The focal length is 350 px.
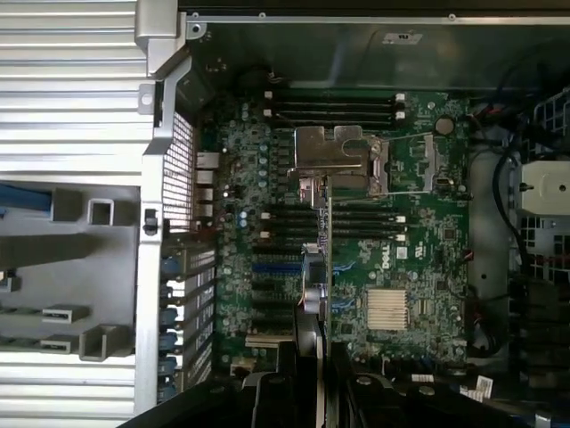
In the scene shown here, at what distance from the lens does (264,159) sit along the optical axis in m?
0.40

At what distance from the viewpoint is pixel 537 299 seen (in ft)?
1.12

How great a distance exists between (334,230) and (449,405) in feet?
1.03

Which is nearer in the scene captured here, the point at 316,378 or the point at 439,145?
the point at 316,378

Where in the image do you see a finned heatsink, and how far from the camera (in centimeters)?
(394, 311), 38.8 centimeters

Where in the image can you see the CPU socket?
(350, 181)

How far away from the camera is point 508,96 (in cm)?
38.8

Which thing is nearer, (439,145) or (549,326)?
(549,326)

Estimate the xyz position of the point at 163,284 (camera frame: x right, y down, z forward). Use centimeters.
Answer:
(-8.9, 4.9, 25.7)

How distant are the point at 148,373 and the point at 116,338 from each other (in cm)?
18.0

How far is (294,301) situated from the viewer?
39.7 cm

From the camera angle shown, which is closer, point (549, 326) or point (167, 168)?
point (167, 168)

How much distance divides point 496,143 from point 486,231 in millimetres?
100

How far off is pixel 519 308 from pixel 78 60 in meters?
0.59

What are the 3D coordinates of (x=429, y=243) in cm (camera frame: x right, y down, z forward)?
(16.4, 2.9, 39.4)

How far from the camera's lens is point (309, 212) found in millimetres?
395

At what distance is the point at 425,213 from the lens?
0.40 m

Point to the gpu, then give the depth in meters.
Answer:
[322, 294], 0.136 meters

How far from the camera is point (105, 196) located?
1.389 feet

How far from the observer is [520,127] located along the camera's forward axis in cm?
38.0
